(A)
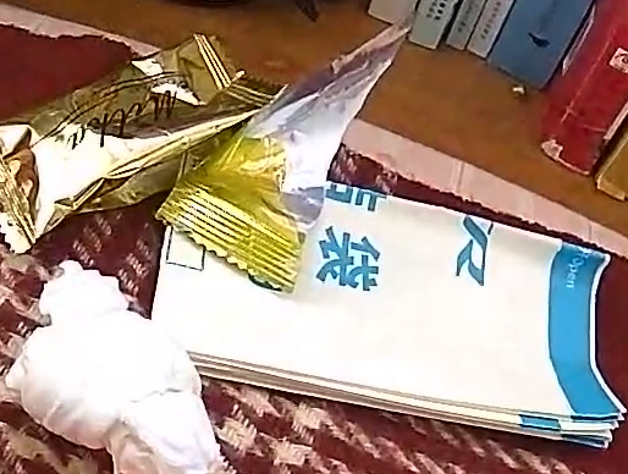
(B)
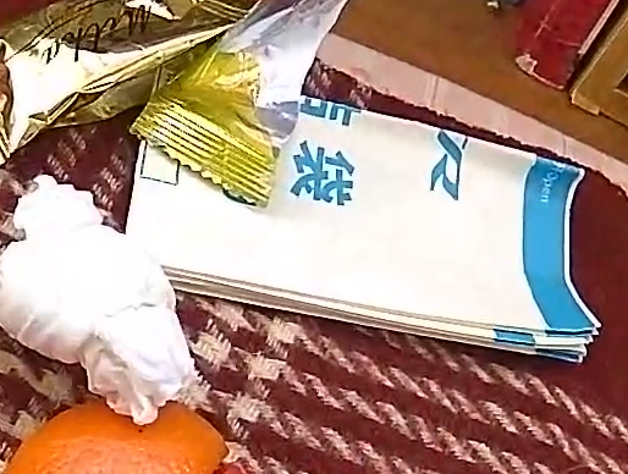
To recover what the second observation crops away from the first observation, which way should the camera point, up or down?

up

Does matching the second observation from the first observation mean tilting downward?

yes

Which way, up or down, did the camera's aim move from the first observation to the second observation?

down

